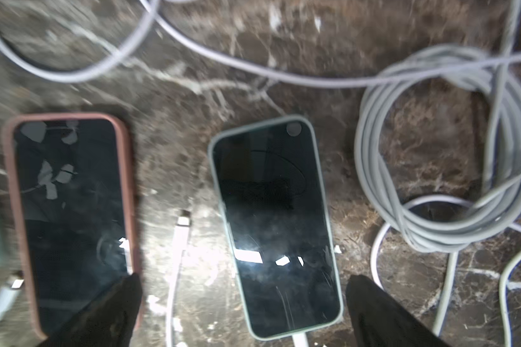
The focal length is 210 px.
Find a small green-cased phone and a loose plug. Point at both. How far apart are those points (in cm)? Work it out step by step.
Small green-cased phone: pixel (275, 222), depth ≈ 15.2 cm
Loose plug: pixel (181, 226), depth ≈ 15.6 cm
Offset in the image plane ≈ 6.7 cm
Depth offset = 15.6 - 15.2 = 0.4 cm
Total distance = sqrt(offset in the image plane^2 + depth offset^2) = sqrt(6.7^2 + 0.4^2) = 6.7 cm
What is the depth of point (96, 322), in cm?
6.8
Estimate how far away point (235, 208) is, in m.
0.149
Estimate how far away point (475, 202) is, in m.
0.157
